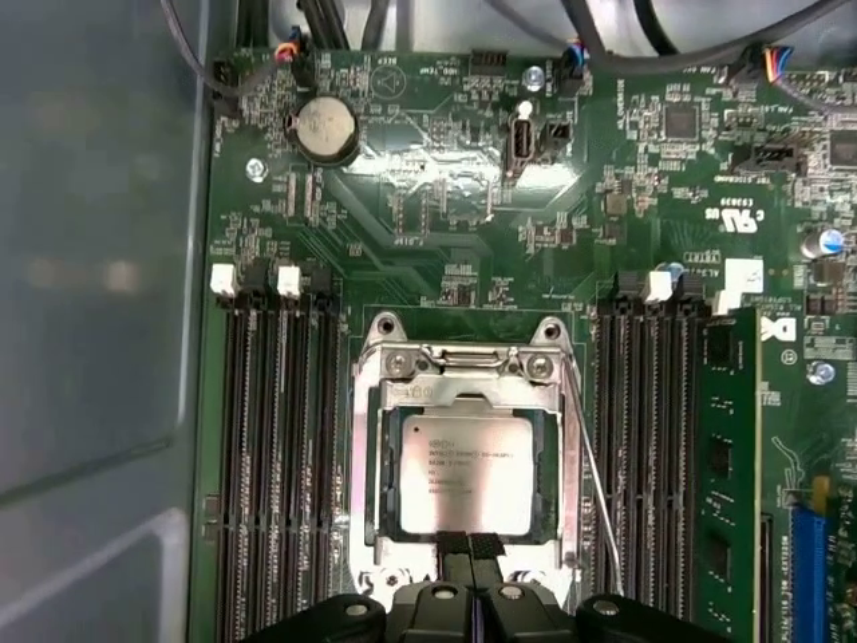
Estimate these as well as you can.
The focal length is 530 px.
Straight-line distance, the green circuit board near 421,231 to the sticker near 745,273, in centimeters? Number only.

11.3

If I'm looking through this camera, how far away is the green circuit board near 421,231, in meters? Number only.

0.181

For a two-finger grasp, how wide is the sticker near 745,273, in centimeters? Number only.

1.4

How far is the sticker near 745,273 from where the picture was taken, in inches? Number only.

7.1

